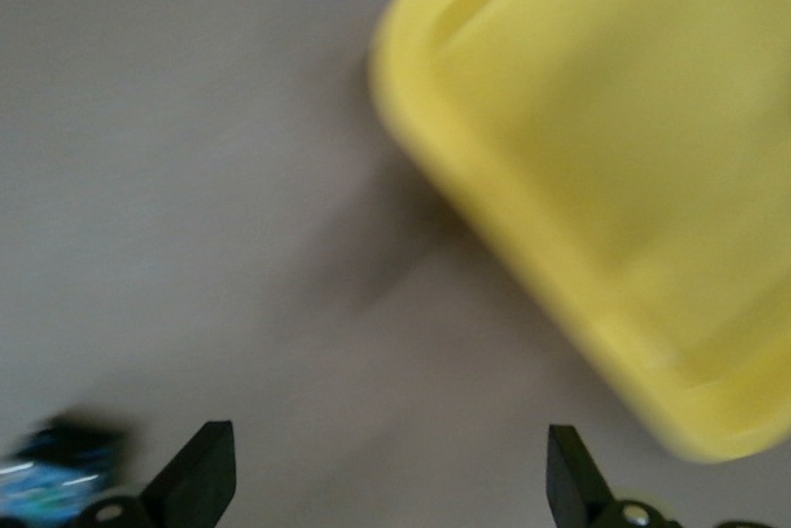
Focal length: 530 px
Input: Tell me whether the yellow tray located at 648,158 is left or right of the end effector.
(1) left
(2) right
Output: (2) right
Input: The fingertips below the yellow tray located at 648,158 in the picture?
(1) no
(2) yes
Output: (2) yes
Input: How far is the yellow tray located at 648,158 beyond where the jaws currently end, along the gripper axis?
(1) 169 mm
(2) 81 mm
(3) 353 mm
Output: (2) 81 mm
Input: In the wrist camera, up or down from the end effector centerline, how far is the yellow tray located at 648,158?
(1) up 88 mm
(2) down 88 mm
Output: (1) up 88 mm
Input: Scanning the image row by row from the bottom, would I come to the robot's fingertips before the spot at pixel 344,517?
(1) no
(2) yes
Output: (1) no
